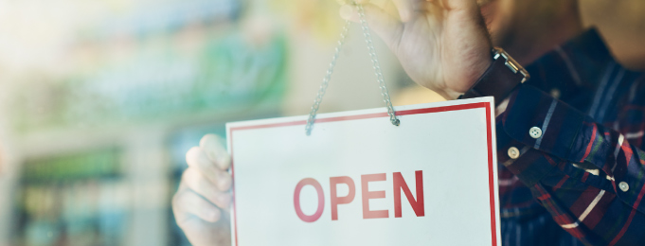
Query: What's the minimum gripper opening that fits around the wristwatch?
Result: 3.6 cm
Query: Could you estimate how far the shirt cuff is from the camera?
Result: 44.1 cm
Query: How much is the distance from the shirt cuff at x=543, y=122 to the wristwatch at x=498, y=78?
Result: 4.9 cm
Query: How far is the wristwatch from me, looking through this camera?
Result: 44.5 cm
